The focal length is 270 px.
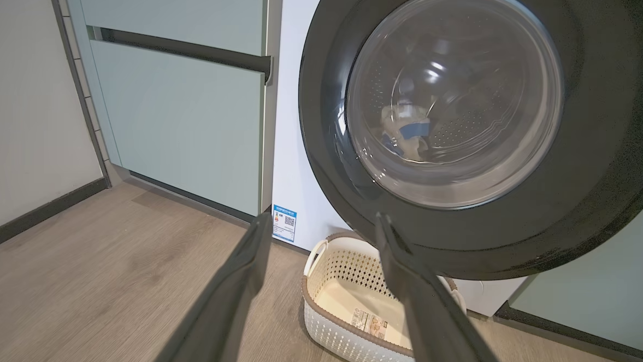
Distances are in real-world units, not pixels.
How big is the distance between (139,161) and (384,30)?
804 millimetres

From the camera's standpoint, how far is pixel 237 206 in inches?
29.78

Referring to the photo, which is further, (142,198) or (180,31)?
(142,198)

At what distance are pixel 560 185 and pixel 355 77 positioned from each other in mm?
358

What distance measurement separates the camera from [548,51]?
343 mm

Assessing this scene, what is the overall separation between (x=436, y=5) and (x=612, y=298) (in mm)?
639

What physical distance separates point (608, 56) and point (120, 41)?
94.7 cm

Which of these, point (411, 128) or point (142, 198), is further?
point (142, 198)

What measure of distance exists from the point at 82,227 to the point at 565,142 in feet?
3.792

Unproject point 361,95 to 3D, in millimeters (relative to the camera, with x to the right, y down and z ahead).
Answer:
(74, -156, 490)

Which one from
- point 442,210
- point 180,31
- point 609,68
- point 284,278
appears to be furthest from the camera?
point 284,278

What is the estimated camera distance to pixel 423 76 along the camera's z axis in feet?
1.452

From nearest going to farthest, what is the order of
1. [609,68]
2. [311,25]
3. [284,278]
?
1. [609,68]
2. [311,25]
3. [284,278]

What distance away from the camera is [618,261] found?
446mm

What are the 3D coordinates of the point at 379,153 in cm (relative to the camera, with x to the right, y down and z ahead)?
(11.5, -5.3, 52.5)

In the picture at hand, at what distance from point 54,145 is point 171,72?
457 millimetres

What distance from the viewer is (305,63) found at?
45.7cm

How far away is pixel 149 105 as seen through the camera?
69.5 cm

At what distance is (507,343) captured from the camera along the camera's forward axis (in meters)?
0.595

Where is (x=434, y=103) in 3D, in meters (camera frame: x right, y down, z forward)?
(0.193, -0.133, 0.456)

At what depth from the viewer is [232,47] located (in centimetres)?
52.2

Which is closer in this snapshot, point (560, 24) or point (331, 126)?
point (560, 24)

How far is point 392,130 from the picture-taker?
50.4cm
